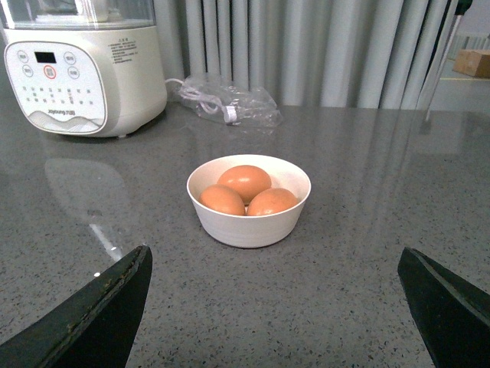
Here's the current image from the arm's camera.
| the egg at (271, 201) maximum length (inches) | 1.7 |
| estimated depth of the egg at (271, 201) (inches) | 10.6 |
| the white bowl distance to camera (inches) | 10.3 |
